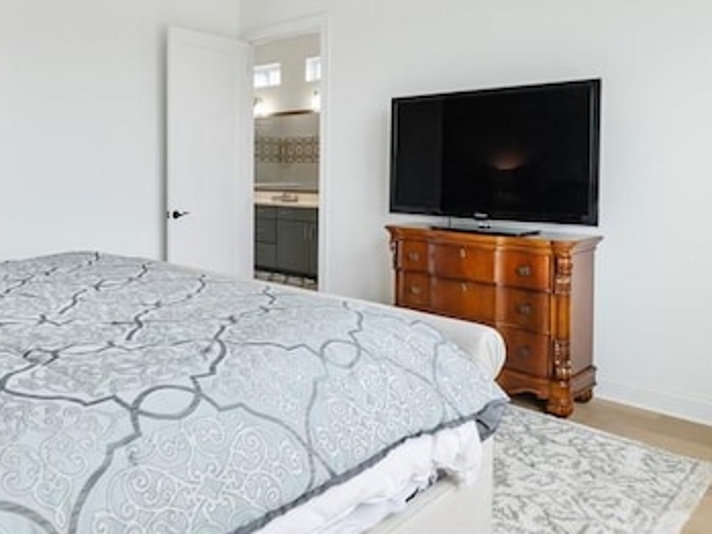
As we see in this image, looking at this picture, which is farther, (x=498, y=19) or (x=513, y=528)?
(x=498, y=19)

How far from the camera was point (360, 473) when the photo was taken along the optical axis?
137 centimetres

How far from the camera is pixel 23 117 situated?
11.4 ft

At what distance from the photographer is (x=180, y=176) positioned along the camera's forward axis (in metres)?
4.30

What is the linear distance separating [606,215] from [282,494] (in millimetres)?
2742

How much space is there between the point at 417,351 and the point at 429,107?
7.61ft

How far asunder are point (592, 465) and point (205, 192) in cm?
295

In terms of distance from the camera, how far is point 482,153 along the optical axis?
350 centimetres

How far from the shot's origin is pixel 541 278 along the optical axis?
3.19 metres

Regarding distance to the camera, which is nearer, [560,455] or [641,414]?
[560,455]

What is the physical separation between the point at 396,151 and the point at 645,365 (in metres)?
1.68

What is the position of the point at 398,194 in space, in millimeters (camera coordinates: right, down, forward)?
(242, -447, 3855)

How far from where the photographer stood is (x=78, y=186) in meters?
3.81

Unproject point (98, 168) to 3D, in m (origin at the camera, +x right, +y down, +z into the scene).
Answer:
(-1.67, -0.64, 3.91)

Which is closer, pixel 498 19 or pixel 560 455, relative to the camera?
pixel 560 455

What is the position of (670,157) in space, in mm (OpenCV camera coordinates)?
(1468, -540, 3223)

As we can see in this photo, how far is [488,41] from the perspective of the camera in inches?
144

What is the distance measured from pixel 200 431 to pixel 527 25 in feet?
10.3

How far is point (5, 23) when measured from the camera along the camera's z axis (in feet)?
10.9

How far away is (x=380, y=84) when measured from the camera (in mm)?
4110

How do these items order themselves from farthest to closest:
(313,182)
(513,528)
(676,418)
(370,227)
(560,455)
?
1. (313,182)
2. (370,227)
3. (676,418)
4. (560,455)
5. (513,528)

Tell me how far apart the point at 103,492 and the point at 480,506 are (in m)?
1.20

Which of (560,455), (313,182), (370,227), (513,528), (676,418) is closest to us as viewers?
(513,528)
